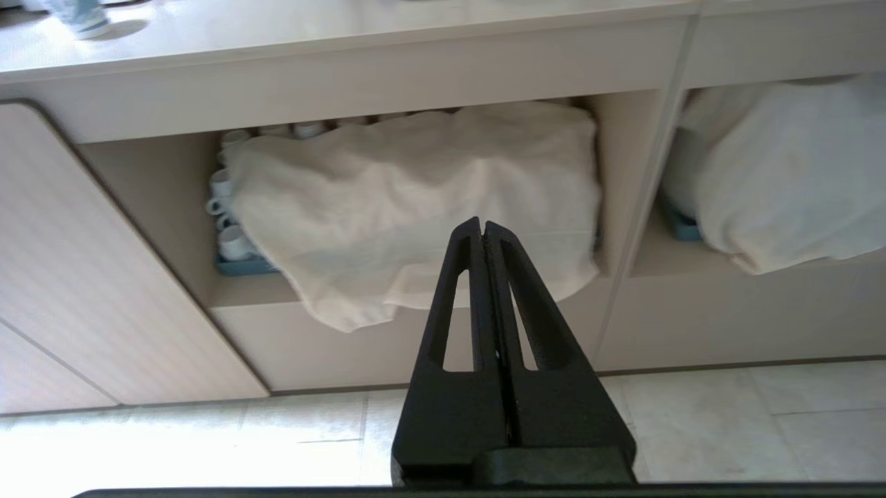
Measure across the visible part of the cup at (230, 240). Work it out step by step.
Physical span: about 7.5 cm
Edge pixels: (222, 230), (244, 259)
Apparent span = sqrt((244 - 222)^2 + (259 - 230)^2) = 36 px
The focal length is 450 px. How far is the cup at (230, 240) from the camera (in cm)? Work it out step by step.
Depth = focal length * physical span / apparent span = 450 * 7.5 / 36 = 93.8 cm
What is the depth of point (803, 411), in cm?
104.1
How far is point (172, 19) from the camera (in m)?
0.623
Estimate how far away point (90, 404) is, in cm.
116.5
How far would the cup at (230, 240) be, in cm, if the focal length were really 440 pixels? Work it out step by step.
Depth = focal length * physical span / apparent span = 440 * 7.5 / 36 = 91.7 cm
